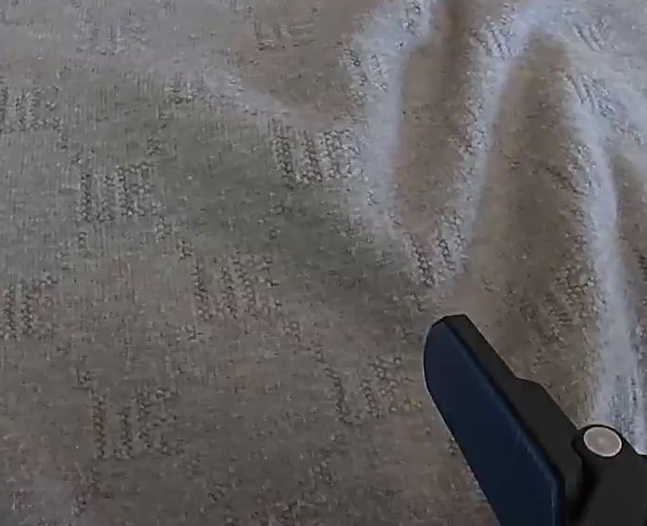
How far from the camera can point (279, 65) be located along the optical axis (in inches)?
7.96

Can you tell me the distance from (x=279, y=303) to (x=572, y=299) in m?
0.085

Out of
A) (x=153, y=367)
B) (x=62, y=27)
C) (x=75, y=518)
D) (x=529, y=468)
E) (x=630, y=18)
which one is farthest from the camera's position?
(x=630, y=18)

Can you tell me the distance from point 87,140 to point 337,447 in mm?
126

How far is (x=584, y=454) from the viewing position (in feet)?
0.258

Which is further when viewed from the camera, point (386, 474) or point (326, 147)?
point (326, 147)

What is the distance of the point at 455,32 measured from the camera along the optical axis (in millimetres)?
212

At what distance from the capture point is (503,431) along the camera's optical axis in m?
0.090

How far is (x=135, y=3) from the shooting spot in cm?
21.0

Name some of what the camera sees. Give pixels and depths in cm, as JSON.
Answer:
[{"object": "small grey-beige knitted sweater", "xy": [294, 47], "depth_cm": 20.7}]

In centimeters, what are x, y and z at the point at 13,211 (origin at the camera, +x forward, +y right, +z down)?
(16.6, -9.9, -1.4)

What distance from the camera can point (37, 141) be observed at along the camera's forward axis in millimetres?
176

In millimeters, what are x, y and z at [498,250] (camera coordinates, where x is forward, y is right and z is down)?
(172, 54, -2)

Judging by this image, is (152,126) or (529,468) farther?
(152,126)

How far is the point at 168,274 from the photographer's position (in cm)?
16.3

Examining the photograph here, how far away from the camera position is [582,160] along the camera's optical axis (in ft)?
0.591

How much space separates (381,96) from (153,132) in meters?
0.078
